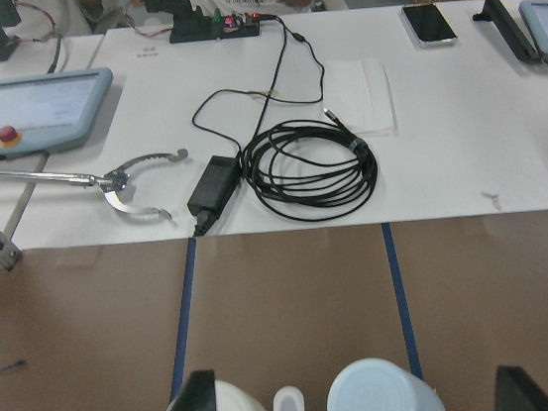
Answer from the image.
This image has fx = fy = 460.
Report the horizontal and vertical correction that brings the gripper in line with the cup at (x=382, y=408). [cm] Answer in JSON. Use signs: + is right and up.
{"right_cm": 2.7, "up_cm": -7.9}

